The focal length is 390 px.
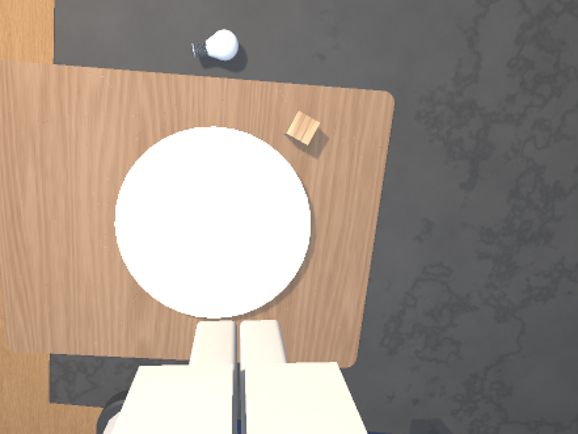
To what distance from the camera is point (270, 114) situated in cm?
41.8

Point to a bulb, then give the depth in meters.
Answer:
(218,46), 0.377 meters

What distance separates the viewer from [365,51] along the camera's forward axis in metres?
0.42

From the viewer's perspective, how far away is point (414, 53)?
1.407 feet

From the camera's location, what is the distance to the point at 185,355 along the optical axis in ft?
1.49

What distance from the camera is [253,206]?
1.408 ft

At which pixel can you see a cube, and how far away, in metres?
(302,127), 0.400 metres

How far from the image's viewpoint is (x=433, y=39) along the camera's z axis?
1.407 feet

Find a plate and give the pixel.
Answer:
(212,222)

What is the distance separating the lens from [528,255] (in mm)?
489

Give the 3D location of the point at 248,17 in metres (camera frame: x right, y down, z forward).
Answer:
(-0.043, -0.198, 0.400)

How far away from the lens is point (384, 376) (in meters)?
0.50
